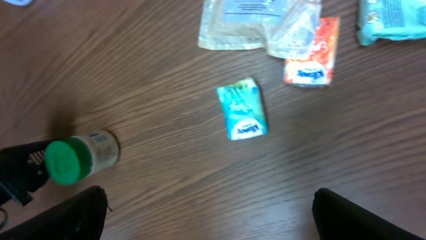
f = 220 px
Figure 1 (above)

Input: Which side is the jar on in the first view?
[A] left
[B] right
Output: [A]
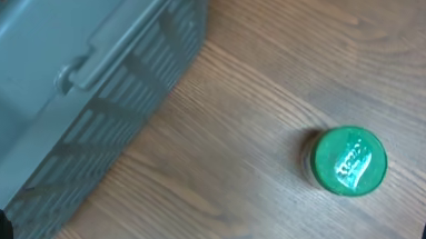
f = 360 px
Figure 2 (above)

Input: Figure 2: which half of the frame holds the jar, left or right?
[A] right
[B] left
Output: [A]
